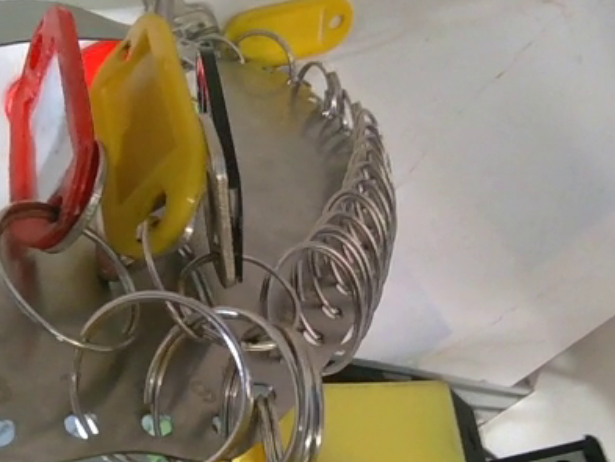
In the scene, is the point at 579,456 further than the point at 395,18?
No

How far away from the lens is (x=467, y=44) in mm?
258

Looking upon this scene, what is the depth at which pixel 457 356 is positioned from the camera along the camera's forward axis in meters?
0.532

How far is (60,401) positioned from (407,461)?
2.22 inches

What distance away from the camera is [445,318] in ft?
1.503

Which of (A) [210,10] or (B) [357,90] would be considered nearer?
(A) [210,10]

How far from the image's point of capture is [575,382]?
708 millimetres

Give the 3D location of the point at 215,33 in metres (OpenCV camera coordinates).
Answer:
(-0.029, -0.061, 0.194)

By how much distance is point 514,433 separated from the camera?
28.92 inches

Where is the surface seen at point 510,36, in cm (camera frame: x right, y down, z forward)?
(8.4, -8.0, 26.5)

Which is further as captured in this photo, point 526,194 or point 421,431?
point 526,194

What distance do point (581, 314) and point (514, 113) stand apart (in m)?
0.348

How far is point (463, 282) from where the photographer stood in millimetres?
425

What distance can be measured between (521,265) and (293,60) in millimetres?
298

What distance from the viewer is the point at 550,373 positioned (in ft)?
2.385

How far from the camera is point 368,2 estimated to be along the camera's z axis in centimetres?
22.2

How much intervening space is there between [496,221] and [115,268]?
0.321 metres

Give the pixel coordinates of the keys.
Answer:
(146,138)
